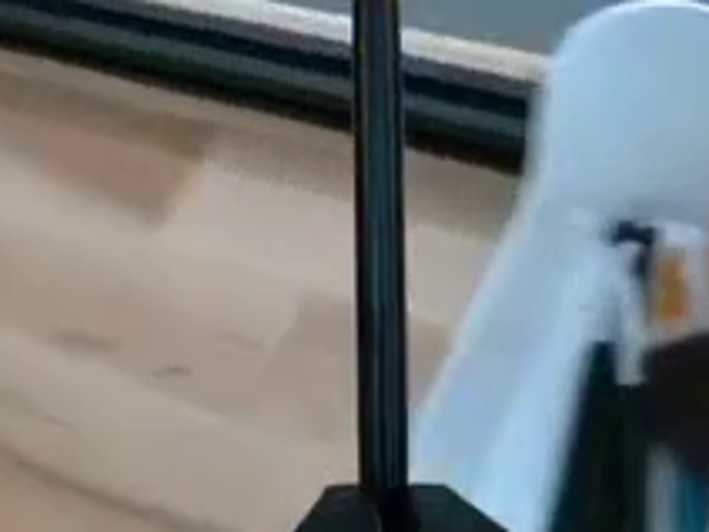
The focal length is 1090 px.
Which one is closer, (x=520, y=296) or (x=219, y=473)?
(x=520, y=296)

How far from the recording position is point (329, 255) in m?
0.32

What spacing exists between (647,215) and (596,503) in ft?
0.26

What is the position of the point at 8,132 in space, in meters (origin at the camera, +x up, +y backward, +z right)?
(0.045, -0.373, -0.119)

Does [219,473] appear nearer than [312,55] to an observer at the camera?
Yes

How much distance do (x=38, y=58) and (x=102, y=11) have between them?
3.6 centimetres

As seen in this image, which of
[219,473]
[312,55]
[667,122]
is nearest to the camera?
[667,122]

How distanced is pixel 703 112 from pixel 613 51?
1.10 inches

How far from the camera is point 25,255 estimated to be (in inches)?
13.68

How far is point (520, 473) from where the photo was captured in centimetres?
27.9

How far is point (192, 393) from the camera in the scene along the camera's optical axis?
12.30 inches

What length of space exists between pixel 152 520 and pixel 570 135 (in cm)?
15.1

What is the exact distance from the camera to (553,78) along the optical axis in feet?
0.80

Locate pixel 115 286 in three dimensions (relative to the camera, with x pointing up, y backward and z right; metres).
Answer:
(-0.007, -0.335, -0.074)

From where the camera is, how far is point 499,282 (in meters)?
0.25

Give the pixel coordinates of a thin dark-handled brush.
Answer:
(379, 165)

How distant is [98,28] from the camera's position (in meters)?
0.36

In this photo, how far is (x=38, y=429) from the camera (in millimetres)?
317
